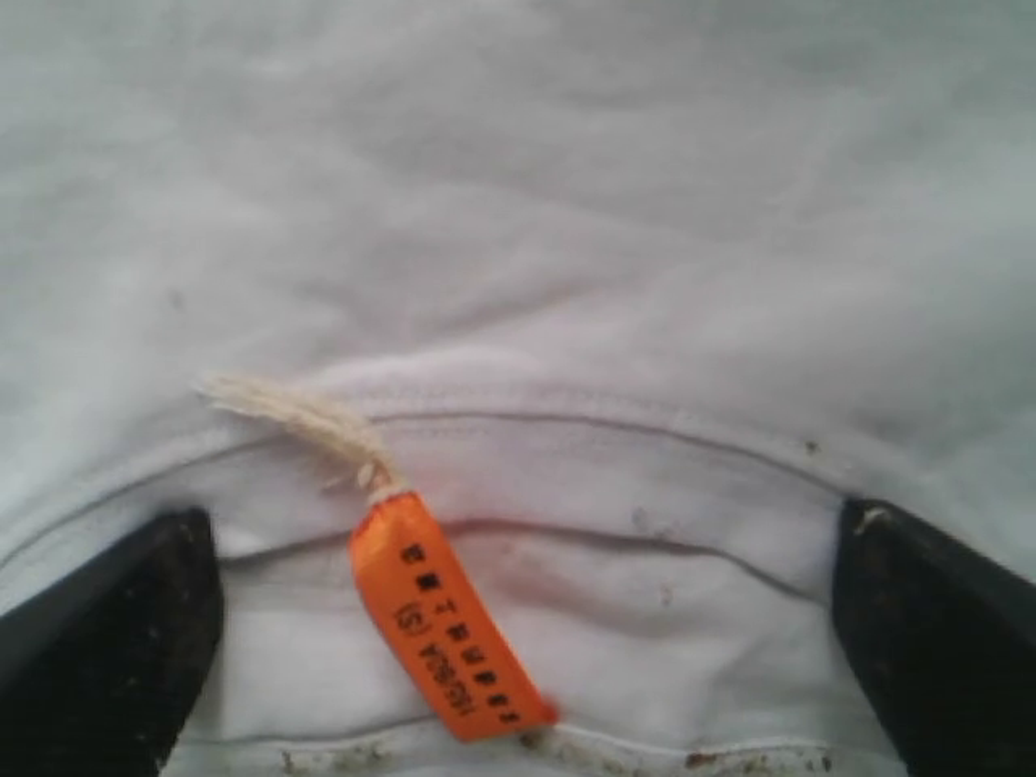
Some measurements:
Tell me how far it is between the orange neck tag @ (434,636) and the ribbed collar @ (680,445). [cm] Leave out the unit.

4.4

How wide does the orange neck tag measure? [cm] Leave out the unit.

1.3

Estimate how far from the lens the ribbed collar is. [cm] Leave out the unit.

11.8

